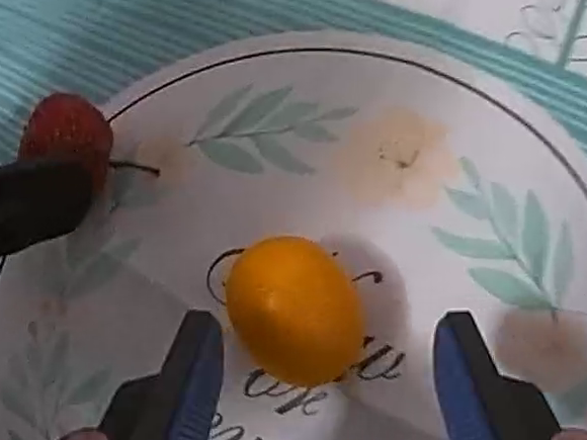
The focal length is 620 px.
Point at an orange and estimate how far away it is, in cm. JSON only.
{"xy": [294, 309], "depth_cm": 13.6}
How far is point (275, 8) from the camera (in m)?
0.202
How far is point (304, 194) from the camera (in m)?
0.175
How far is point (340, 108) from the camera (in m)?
0.184
